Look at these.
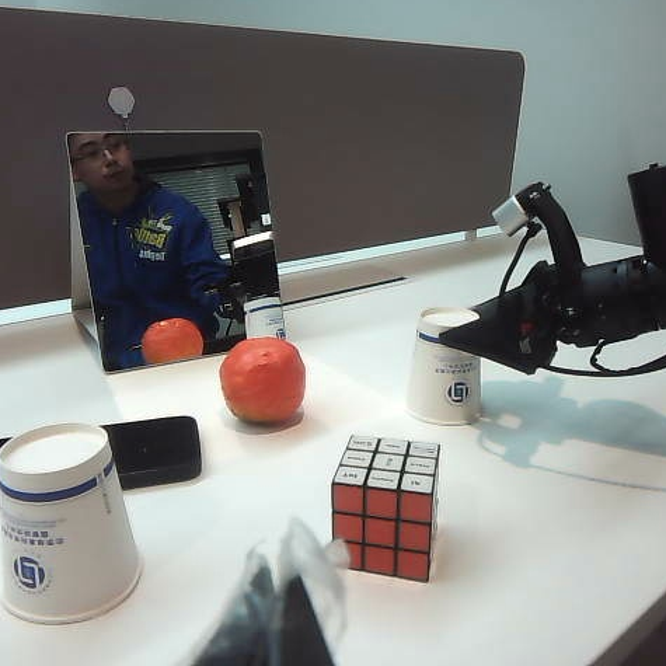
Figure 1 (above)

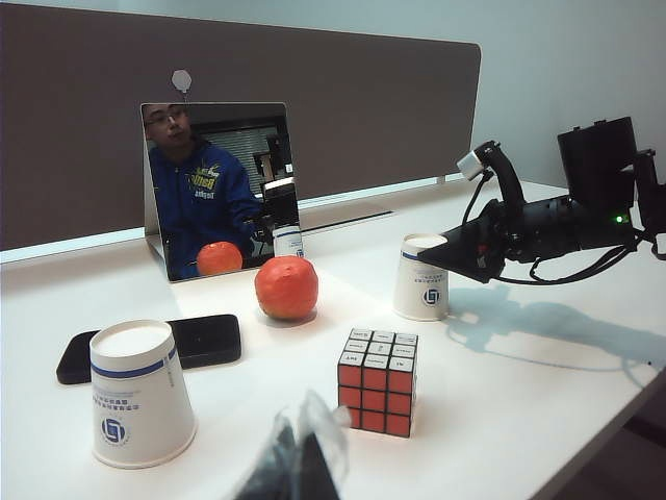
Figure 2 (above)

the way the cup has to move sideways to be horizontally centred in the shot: right.
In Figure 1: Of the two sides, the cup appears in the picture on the left.
